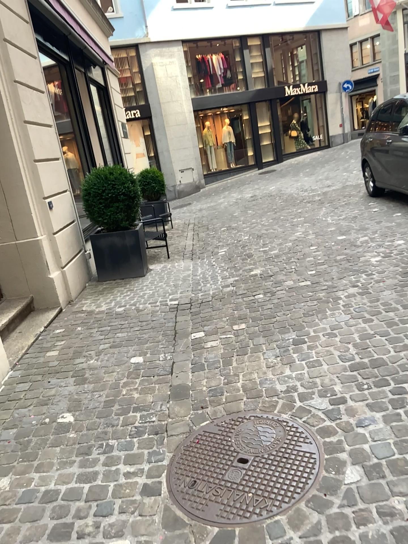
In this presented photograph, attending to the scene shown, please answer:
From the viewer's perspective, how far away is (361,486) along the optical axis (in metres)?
1.77

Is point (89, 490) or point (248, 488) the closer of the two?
point (248, 488)

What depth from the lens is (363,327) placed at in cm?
297

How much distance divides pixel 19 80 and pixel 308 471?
433 centimetres

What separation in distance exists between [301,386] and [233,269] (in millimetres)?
2515

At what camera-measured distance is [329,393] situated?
2381 millimetres

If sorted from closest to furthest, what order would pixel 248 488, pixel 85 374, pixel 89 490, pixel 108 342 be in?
pixel 248 488 → pixel 89 490 → pixel 85 374 → pixel 108 342

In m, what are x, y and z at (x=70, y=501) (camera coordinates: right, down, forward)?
(-0.58, 1.03, 1.98)

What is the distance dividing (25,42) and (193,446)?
430 centimetres

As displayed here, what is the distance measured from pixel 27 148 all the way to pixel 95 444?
10.4 ft

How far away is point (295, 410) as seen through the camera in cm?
232

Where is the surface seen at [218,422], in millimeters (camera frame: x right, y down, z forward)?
(83, 815, 2357)

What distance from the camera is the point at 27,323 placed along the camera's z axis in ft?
13.9

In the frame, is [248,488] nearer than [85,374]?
Yes

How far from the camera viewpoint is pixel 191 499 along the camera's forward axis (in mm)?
1905

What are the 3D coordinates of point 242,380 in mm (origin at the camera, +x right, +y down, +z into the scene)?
(233, 680, 2697)

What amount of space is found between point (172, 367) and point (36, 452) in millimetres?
1000

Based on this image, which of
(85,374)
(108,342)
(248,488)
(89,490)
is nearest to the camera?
(248,488)

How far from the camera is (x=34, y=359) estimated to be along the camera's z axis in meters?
3.44

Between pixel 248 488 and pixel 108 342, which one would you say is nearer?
pixel 248 488

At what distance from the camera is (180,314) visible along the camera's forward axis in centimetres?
396

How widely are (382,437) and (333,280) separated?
81.9 inches

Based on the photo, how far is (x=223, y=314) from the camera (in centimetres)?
376
